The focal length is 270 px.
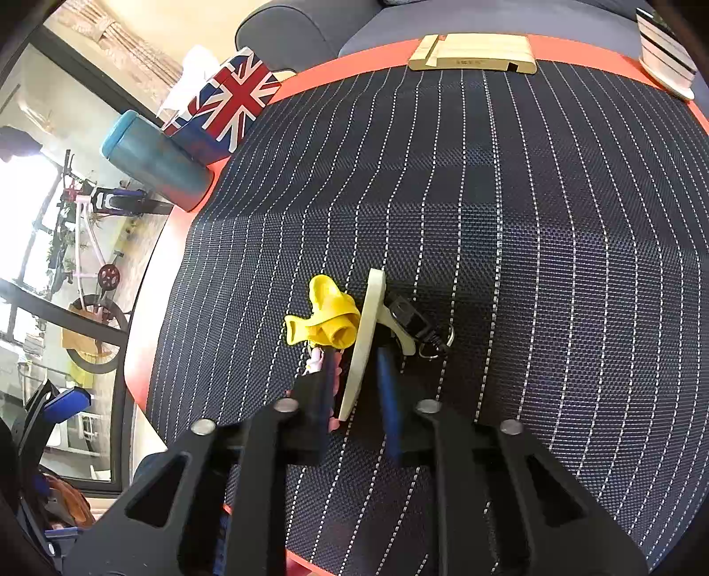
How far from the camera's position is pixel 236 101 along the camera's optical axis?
281mm

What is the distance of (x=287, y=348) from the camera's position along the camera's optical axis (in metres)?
0.160

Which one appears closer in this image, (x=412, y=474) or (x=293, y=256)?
(x=412, y=474)

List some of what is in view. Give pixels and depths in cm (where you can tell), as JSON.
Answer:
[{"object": "key ring", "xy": [414, 324]}, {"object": "yellow deflated balloon", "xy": [324, 319], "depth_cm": 11.9}]

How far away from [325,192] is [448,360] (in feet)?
0.451

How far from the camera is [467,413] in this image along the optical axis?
106 millimetres

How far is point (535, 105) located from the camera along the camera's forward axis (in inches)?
5.43

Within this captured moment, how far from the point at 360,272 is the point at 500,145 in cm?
12.5

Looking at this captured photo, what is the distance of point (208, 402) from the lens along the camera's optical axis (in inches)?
6.91

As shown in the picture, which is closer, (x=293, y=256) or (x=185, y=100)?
(x=293, y=256)

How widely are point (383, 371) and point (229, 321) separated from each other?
14.0 cm

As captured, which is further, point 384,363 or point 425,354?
point 425,354

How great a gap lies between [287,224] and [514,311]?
6.18 inches

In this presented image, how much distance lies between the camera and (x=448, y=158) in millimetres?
155

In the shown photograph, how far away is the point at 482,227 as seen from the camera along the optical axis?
12.7cm

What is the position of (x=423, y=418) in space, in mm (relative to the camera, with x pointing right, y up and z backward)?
(20, -39, -72)

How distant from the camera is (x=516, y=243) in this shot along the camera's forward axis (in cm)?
11.7

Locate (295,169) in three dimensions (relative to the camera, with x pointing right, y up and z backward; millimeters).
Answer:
(-51, 102, -218)
